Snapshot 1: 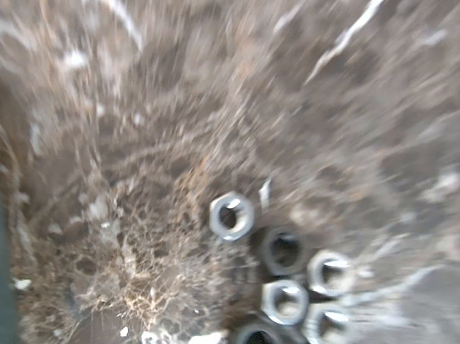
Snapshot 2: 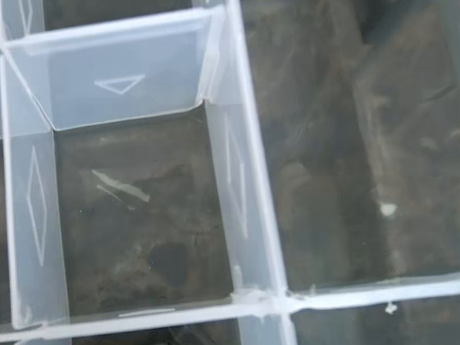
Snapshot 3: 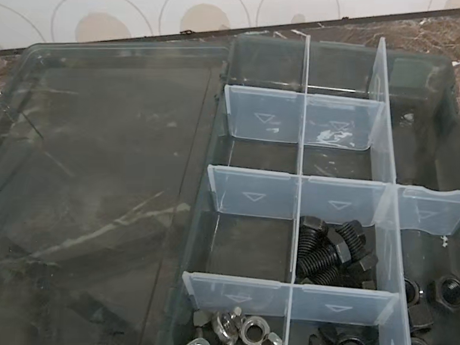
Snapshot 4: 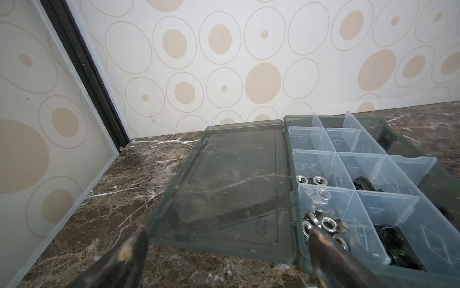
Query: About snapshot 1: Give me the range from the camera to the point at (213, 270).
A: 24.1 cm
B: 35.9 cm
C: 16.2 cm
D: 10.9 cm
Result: C
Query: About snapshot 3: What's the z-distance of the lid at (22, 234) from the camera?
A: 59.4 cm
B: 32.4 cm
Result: B
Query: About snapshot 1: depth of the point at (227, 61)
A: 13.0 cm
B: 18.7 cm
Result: B
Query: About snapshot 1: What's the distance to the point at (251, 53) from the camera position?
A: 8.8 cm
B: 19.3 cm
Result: B
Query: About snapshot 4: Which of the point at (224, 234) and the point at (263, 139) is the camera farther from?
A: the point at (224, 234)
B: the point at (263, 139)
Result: B
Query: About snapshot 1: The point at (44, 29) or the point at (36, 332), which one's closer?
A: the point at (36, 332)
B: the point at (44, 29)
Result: A
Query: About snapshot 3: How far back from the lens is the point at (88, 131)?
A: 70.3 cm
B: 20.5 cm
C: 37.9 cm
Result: C
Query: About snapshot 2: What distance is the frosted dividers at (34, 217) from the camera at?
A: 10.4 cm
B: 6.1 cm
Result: A
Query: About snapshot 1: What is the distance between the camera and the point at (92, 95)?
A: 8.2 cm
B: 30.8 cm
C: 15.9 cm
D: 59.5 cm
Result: C
